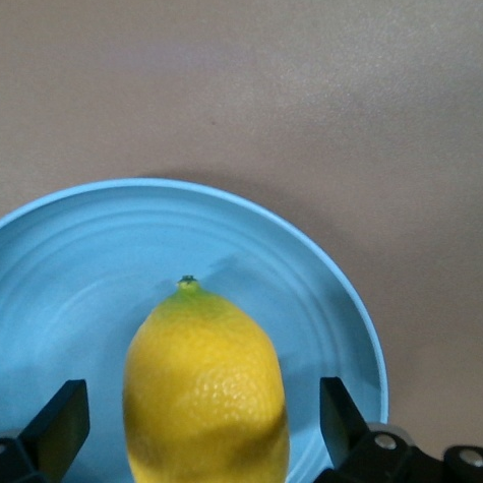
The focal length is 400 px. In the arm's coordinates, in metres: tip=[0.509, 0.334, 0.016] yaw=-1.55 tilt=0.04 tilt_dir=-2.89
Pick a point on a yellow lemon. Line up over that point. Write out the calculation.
Yellow lemon: at (205, 393)
Where the gripper would land: (205, 383)
Gap right in the picture ≈ 0.003 m
Gap up in the picture ≈ 0.020 m, ignoring height (the point only appears below the landing spot because of the viewpoint)
Picture right, in the arm's axes = (cos(yaw), sin(yaw)) = (cos(-1.55), sin(-1.55)) = (0.021, -1.000)
Picture up, in the arm's axes = (-sin(yaw), cos(yaw)) = (1.000, 0.021)
Move = gap right × picture right + gap up × picture up = 0.003 × (0.021, -1.000) + 0.020 × (1.000, 0.021) = (0.020, -0.003) m
New position = tip + move = (0.509, 0.334) + (0.020, -0.003) = (0.529, 0.331) m
Length of the move = √(0.020² + (-0.003)²) = 0.02022 m
Lined up to begin with (within 0.02 m)? 0.02022 ≥ 0.02, so no
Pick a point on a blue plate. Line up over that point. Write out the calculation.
Blue plate: at (35, 291)
Where the gripper would land: (205, 383)
Gap right in the picture ≈ -0.068 m
Gap up in the picture ≈ 0.039 m
Picture right, in the arm's axes = (cos(yaw), sin(yaw)) = (cos(-1.55), sin(-1.55)) = (0.021, -1.000)
Picture up, in the arm's axes = (-sin(yaw), cos(yaw)) = (1.000, 0.021)
Move = gap right × picture right + gap up × picture up = -0.068 × (0.021, -1.000) + 0.039 × (1.000, 0.021) = (0.038, 0.069) m
New position = tip + move = (0.509, 0.334) + (0.038, 0.069) = (0.547, 0.403) m
Length of the move = √(0.038² + 0.069²) = 0.079 m
Lined up to begin with (within 0.02 m)? 0.079 ≥ 0.02, so no
